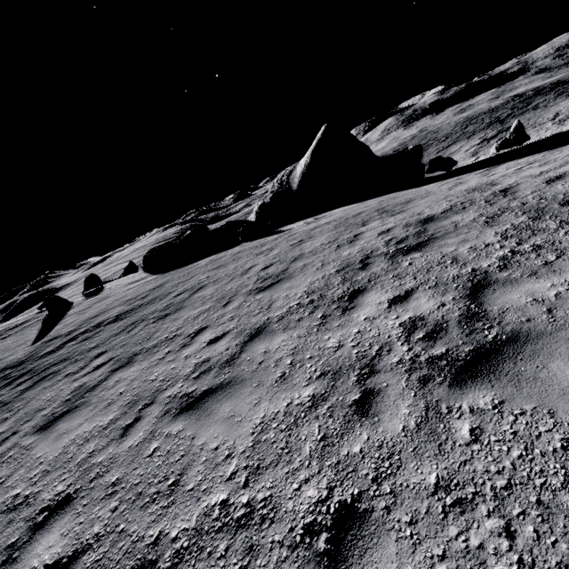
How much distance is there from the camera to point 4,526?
13.4ft

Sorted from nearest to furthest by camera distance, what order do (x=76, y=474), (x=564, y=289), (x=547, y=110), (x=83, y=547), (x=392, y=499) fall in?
1. (x=392, y=499)
2. (x=83, y=547)
3. (x=564, y=289)
4. (x=76, y=474)
5. (x=547, y=110)

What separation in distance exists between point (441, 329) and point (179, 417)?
4247mm

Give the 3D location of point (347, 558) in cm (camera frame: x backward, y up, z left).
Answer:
(-221, -213, -49)

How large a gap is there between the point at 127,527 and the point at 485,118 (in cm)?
7048

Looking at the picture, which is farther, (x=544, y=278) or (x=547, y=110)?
(x=547, y=110)

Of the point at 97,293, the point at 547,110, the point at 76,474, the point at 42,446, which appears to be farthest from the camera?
the point at 547,110

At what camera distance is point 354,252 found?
8047 mm

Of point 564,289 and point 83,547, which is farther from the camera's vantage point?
point 564,289

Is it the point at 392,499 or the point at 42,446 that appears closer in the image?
the point at 392,499

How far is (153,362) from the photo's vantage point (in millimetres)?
6949

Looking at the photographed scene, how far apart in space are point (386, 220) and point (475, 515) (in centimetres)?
897

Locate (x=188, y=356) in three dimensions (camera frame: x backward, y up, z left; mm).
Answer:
(-6434, -1639, 2181)

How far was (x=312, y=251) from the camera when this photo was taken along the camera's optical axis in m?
9.72

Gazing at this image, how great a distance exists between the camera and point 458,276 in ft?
16.3

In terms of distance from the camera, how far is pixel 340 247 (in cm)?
892

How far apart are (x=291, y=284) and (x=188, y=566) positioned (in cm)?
592

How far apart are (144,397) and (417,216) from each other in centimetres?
876

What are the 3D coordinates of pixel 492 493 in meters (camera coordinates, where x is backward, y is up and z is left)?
(-2.20, -1.62, -1.60)

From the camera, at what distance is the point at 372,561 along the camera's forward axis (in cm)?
214

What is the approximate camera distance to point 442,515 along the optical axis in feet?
7.25

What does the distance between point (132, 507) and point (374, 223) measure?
9756 mm

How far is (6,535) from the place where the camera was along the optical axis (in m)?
3.90
